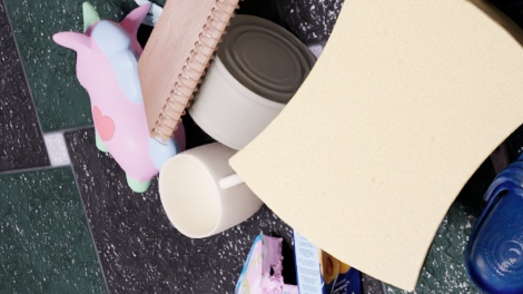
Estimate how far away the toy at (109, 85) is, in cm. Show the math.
Endpoints: (85, 2), (156, 175)
Real span ≈ 21.6 cm
Span in pixels = sqrt((156 - 85)^2 + (175 - 2)^2) = 187 px
Focal length ≈ 1020 px
Depth = focal length * real span / span in pixels = 1020 * 21.6 / 187 = 117.8 cm
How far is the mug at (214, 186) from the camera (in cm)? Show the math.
Endpoints: (182, 151), (225, 231)
Real span ≈ 9.9 cm
Span in pixels = sqrt((225 - 182)^2 + (231 - 151)^2) = 91 px
Depth = focal length * real span / span in pixels = 1020 * 9.9 / 91 = 111.0 cm
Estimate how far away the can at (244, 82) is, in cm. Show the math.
Endpoints: (282, 27), (213, 139)
Real span ≈ 13.5 cm
Span in pixels = sqrt((282 - 213)^2 + (139 - 27)^2) = 132 px
Depth = focal length * real span / span in pixels = 1020 * 13.5 / 132 = 104.3 cm
